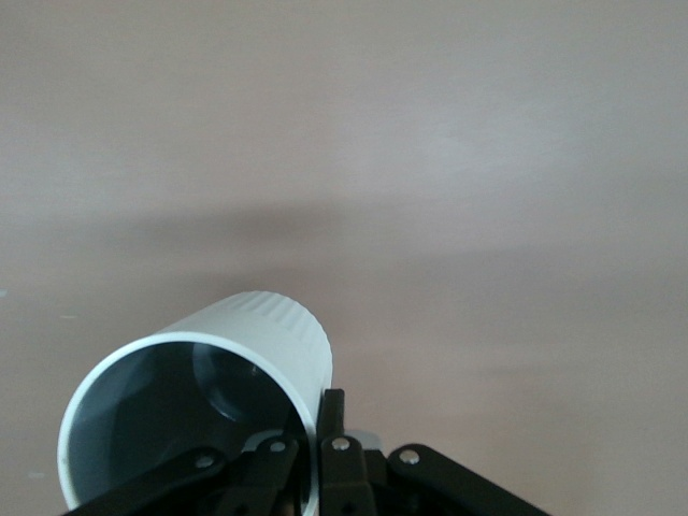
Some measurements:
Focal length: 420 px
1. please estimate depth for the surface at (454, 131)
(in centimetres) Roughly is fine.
about 33 cm
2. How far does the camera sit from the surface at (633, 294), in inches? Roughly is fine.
about 14 in
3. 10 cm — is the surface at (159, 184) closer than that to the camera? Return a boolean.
false
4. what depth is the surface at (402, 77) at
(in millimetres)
about 325 mm
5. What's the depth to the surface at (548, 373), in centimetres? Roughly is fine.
about 36 cm
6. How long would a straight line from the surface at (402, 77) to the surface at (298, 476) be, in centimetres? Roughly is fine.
about 30 cm
